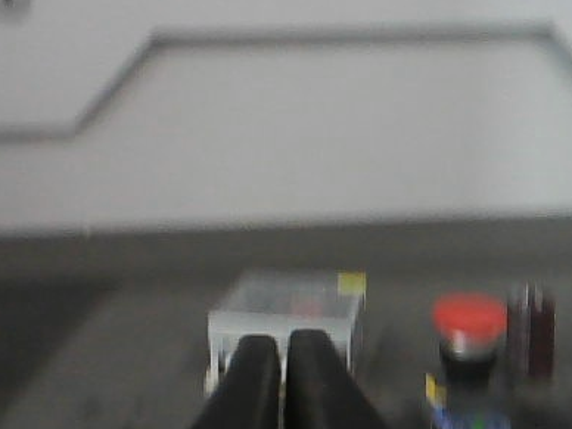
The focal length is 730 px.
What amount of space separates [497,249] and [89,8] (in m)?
0.56

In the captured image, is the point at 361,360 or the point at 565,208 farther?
the point at 565,208

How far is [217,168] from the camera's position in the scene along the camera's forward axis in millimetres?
974

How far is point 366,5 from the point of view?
907 mm

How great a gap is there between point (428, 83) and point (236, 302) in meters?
0.55

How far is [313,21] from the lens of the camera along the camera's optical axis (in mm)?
909

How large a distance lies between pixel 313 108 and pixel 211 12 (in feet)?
0.59

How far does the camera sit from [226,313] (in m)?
0.51

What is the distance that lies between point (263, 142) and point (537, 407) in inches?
23.35

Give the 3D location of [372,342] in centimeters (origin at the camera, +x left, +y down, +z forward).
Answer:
(-6.5, 9.7, 55.6)

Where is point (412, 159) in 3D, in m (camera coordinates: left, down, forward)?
(-0.172, -0.075, 0.991)

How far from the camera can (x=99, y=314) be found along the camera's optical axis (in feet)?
2.06

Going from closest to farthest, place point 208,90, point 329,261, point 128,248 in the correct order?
point 329,261 < point 128,248 < point 208,90

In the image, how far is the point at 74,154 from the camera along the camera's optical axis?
955mm

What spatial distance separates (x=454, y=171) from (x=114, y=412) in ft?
2.19

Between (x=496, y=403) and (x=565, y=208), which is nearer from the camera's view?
(x=496, y=403)

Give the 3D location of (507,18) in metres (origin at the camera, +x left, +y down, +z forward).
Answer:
(-0.281, -0.249, 0.925)

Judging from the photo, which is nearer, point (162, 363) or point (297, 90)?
point (162, 363)

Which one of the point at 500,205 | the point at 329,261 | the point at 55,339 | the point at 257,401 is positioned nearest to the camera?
the point at 257,401

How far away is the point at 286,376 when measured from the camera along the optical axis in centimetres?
10.8

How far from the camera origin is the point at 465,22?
0.92m

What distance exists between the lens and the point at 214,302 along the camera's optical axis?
2.150ft

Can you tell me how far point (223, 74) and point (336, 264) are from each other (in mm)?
322
